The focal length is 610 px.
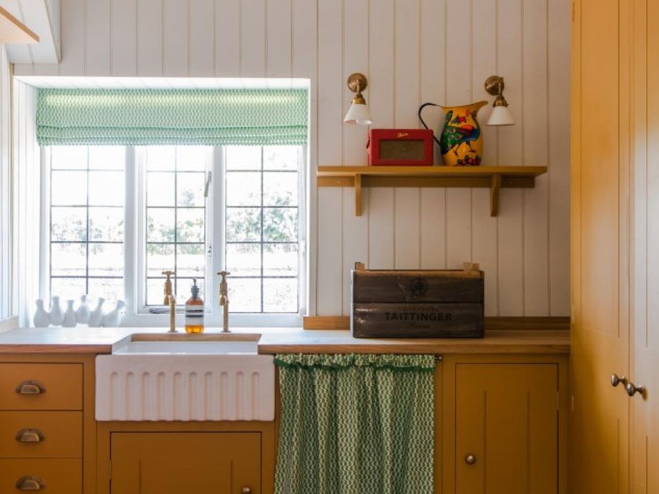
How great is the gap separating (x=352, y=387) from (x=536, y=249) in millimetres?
1036

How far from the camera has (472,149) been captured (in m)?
2.50

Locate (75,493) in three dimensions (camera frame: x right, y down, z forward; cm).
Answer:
(-93, 90, 225)

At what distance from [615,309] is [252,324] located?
1.60 m

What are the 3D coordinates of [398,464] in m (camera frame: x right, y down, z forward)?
(0.25, 0.79, 2.23)

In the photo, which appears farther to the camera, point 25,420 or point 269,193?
point 269,193

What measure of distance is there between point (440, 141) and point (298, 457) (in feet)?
4.54

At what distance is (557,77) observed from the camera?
104 inches

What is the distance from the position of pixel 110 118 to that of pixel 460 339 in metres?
1.83

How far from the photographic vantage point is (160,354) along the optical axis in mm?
2246

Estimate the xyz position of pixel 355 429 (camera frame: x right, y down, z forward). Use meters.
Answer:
(0.10, 0.66, 2.22)

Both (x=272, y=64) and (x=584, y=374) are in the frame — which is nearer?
(x=584, y=374)

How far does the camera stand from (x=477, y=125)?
8.27ft

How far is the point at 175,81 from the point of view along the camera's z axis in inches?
107

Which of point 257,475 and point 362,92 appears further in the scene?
point 362,92

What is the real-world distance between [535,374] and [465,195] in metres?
0.82

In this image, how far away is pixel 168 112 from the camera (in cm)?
280

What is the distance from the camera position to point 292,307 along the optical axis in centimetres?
290

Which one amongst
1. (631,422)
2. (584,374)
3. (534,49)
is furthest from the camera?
(534,49)

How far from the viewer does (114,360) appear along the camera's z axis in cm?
223

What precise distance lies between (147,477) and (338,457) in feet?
2.28

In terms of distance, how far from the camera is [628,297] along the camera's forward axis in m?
1.75

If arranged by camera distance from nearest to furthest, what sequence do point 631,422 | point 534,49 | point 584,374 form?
point 631,422, point 584,374, point 534,49
